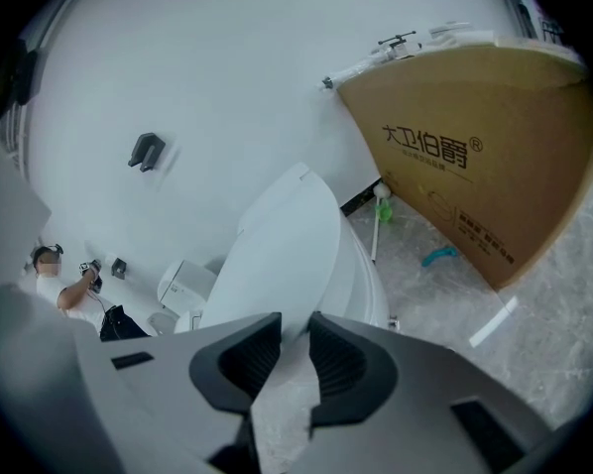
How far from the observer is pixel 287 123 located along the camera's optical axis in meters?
0.574

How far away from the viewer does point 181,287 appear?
0.668m

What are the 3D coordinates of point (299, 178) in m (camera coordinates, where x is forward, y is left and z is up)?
(0.504, -0.012, 0.203)

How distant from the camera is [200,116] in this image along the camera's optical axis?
47.8 cm

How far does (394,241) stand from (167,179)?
3.886 ft

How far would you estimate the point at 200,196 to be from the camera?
2.316 ft

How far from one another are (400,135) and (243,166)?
2.160 ft

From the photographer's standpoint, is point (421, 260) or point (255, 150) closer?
point (421, 260)

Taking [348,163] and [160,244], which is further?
[160,244]

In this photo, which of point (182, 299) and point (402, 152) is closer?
point (402, 152)

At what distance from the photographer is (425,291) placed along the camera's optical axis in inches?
17.75

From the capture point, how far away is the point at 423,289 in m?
0.460

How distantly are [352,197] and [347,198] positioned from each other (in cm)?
3.4

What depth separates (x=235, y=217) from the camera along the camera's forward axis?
2.706ft

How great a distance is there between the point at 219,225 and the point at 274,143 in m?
0.552

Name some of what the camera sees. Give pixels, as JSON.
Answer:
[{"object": "cardboard box", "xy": [479, 155]}]

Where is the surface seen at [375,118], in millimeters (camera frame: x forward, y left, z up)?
(442, -296, 447)

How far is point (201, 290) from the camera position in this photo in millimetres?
728
